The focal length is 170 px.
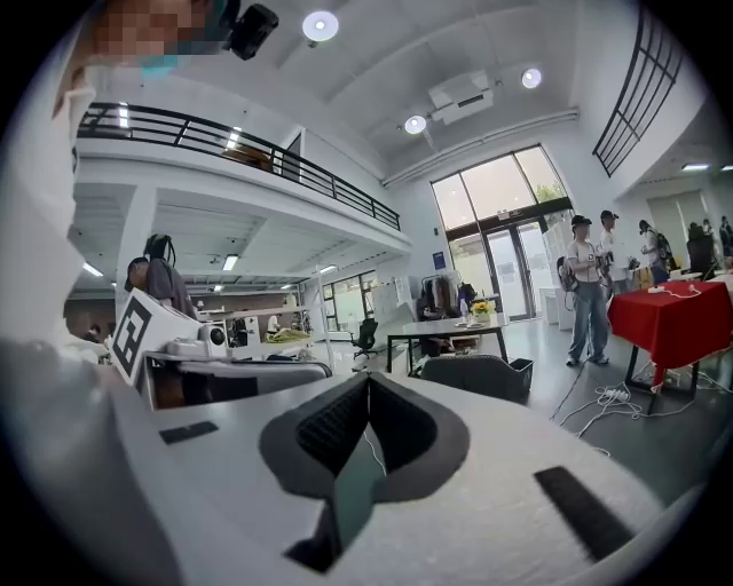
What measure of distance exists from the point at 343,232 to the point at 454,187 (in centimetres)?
389.6

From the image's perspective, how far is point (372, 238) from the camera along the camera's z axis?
360.7 centimetres

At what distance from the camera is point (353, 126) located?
3.75m

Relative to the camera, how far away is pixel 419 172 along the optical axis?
451.1cm

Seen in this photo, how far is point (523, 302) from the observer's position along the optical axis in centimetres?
348.2

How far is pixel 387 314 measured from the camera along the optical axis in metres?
4.94

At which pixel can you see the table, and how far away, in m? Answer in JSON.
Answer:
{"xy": [446, 330], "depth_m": 1.454}

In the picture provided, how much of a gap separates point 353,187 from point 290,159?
1443 mm

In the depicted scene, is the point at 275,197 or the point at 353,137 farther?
the point at 353,137

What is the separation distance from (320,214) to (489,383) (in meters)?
2.76

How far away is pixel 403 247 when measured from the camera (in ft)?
15.53

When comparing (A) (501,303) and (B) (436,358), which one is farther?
(A) (501,303)

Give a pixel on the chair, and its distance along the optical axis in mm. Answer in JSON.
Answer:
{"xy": [474, 377], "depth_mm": 578}

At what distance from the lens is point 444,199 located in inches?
181.52

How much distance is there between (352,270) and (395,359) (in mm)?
4825

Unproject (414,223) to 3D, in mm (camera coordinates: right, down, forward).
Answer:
(1423, -1961, 5017)

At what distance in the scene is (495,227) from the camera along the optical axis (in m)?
3.81

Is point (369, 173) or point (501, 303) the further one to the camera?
point (369, 173)

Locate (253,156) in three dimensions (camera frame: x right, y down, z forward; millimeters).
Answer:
(-1806, -2098, 2065)
